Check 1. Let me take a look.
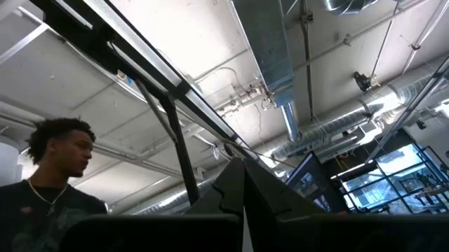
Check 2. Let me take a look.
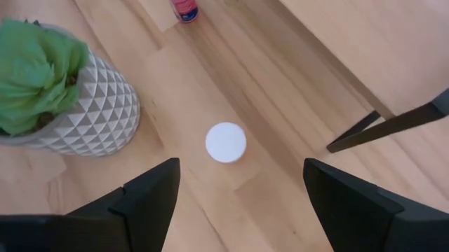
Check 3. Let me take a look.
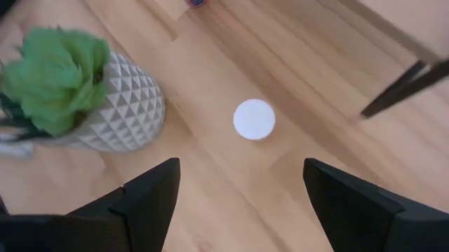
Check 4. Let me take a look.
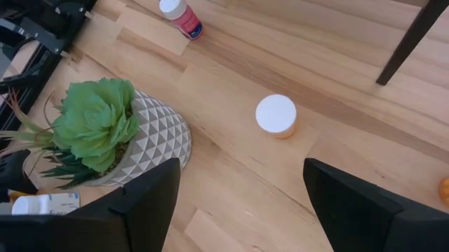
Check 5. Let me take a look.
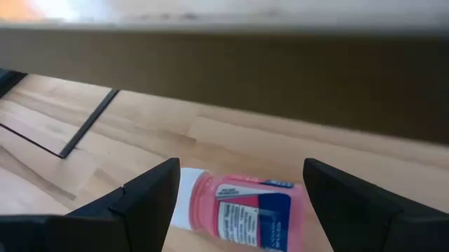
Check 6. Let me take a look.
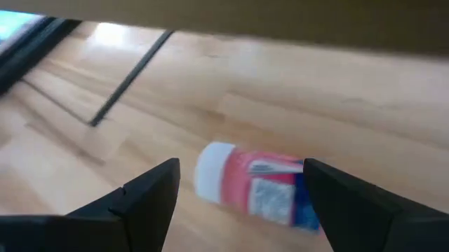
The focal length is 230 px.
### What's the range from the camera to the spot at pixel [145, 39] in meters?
0.29 meters

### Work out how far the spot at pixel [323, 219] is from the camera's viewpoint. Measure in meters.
0.09 meters

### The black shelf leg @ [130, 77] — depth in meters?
0.26 meters

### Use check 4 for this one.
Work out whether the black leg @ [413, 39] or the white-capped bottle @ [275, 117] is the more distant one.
The white-capped bottle

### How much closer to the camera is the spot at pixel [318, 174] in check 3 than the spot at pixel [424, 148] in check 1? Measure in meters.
5.01 meters

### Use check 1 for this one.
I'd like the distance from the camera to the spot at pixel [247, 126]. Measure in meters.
4.17 meters

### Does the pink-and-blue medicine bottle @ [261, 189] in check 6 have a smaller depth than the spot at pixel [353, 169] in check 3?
Yes

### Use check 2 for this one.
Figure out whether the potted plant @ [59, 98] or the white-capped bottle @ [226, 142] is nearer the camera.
The potted plant

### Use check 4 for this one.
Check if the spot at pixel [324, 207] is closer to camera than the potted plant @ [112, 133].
Yes

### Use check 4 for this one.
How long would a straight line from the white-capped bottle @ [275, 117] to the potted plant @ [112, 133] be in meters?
0.17 meters

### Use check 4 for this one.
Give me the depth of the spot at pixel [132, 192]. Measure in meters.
0.07 meters

